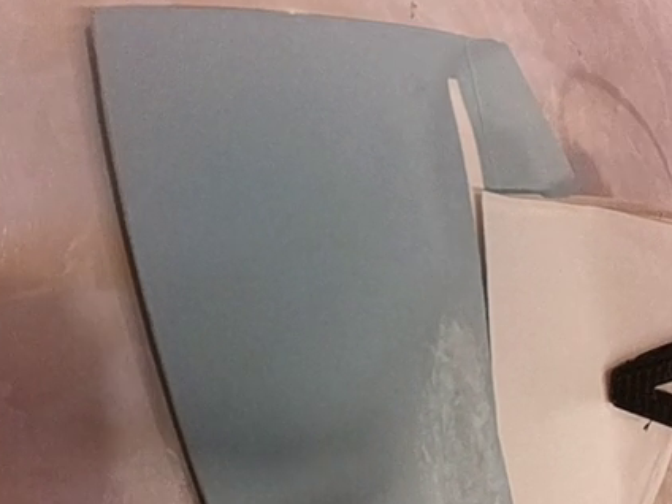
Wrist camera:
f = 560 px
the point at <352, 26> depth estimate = 13 cm
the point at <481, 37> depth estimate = 16 cm
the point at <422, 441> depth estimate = 13 cm
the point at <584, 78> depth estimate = 21 cm
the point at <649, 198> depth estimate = 25 cm
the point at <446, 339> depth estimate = 14 cm
